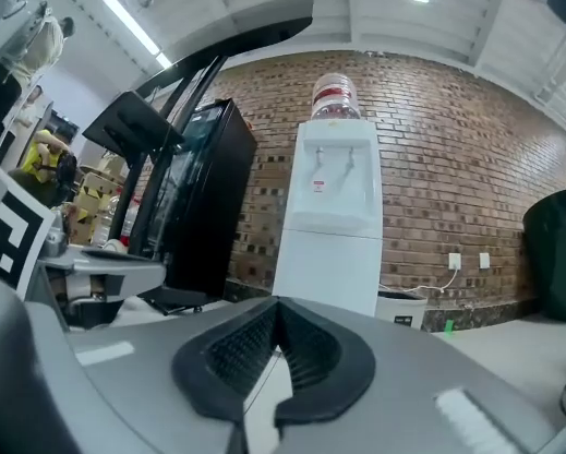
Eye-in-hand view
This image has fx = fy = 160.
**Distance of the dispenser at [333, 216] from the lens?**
about 44.6 cm

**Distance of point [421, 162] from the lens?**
about 78.6 cm

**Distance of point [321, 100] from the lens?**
about 64.3 cm

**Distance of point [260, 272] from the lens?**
about 88.6 cm

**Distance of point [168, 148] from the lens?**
about 47.8 cm

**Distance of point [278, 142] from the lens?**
about 103.1 cm

